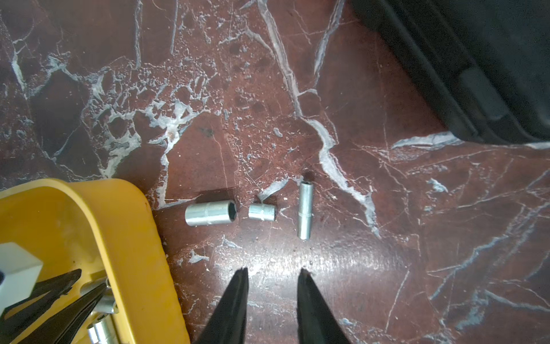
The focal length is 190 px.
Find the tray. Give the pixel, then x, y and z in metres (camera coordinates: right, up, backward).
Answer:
(134, 238), at (-0.126, -0.060, -0.178)

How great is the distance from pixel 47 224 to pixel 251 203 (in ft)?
0.833

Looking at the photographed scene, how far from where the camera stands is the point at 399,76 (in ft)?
0.492

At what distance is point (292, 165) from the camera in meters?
0.177

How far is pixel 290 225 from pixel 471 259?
0.484 feet

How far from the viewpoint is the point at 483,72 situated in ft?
0.307

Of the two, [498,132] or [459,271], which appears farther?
[459,271]

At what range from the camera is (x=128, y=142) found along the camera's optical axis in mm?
213

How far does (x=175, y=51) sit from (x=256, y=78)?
86 millimetres

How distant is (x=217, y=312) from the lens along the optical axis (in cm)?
6.7

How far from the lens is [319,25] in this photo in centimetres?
15.8

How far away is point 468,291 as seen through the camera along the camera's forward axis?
0.159 meters

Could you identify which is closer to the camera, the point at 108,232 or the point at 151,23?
the point at 108,232

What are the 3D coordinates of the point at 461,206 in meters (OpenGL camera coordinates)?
(0.151, -0.028, -0.152)

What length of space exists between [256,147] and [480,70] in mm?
148

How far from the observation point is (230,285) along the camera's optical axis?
3.20 inches

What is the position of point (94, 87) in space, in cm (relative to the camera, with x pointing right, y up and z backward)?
(-19.4, 8.4, -21.3)
